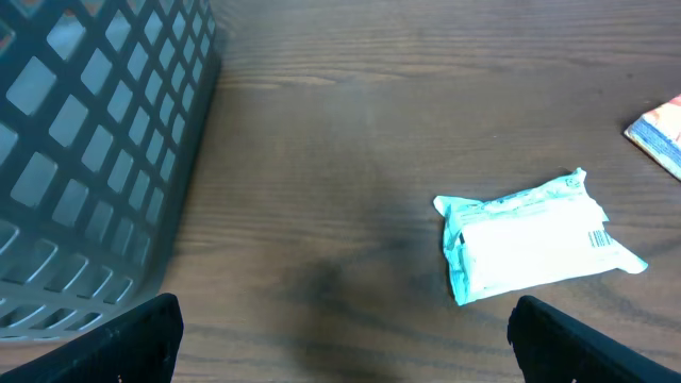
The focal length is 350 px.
Seen from the wrist camera, the grey basket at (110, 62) is offset from the fingertips by 135mm to the left.
The distance from the fingertips to the wipes packet is 192mm.
To be level with the grey basket, the gripper must still advance 141mm.
